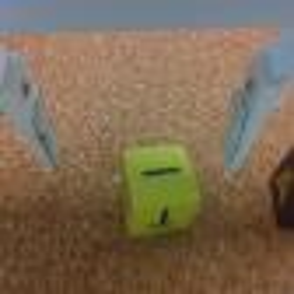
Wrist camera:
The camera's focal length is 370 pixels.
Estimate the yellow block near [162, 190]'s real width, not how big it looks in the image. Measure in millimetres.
37 mm

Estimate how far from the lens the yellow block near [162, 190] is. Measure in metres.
0.180 m

